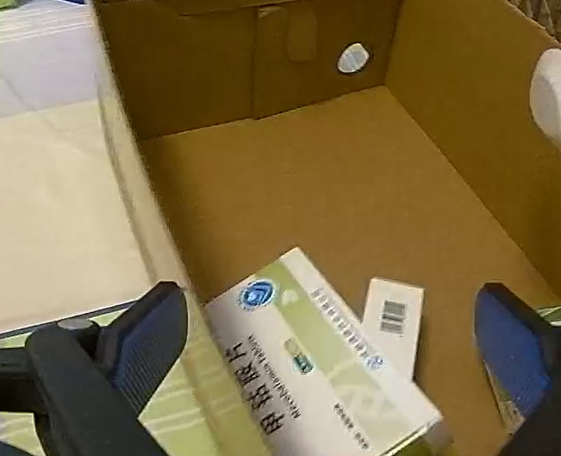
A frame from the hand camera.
how far behind the spot at [367, 426], depth-wise, is the spot at [234, 185] (millimetres)? Just the number. 169
Okay, the spot at [13, 240] versus the spot at [29, 115]: which one's closer to the camera? spot at [13, 240]
Let me know the depth of the spot at [545, 271]. Give it in millimetres. Just the number. 353
